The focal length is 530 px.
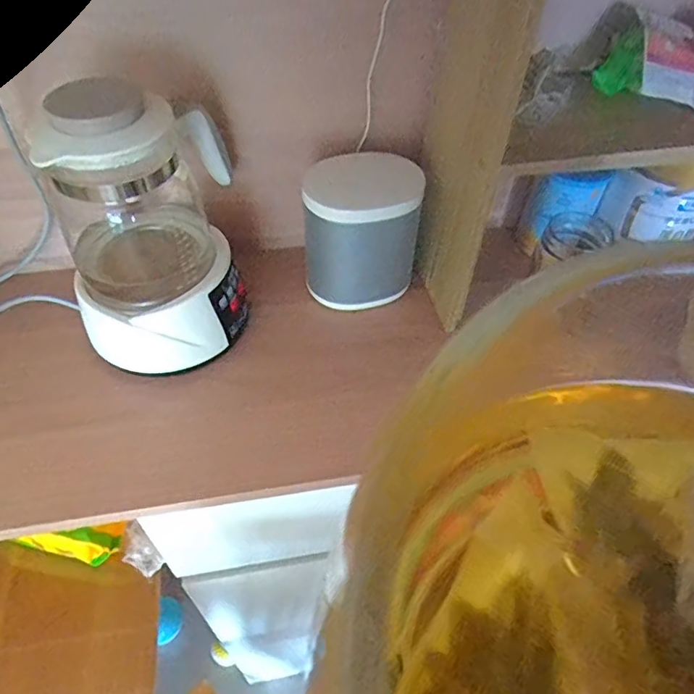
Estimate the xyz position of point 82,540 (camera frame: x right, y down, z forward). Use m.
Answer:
(-0.280, 0.205, 0.563)

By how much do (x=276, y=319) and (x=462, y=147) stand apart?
0.270 metres

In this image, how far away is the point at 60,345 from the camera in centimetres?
57.8

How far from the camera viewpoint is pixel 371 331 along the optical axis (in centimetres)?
59.9

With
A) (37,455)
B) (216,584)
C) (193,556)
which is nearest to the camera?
(37,455)

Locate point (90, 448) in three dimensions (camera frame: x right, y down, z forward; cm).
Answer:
(-24.7, 9.7, 51.2)

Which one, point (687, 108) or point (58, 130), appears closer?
point (58, 130)

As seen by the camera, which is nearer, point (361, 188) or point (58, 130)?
point (58, 130)

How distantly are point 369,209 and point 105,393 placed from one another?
0.328 meters

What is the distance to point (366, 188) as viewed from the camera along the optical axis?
538 mm

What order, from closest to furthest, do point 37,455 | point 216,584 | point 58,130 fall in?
point 58,130
point 37,455
point 216,584

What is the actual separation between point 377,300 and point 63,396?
35.0cm

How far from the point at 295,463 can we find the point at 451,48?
41.9 cm

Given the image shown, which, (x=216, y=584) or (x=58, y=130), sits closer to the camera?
(x=58, y=130)

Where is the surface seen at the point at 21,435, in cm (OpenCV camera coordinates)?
(-32.0, 8.7, 52.2)

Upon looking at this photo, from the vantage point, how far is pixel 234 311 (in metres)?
0.558

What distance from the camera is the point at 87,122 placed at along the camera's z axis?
415mm

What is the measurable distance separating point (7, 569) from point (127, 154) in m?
0.521

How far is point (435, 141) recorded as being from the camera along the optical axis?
562mm

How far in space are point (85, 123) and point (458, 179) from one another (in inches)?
12.99

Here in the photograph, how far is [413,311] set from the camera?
63.5 cm

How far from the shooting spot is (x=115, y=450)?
0.510m

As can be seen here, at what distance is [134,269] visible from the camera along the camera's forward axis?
0.511 m
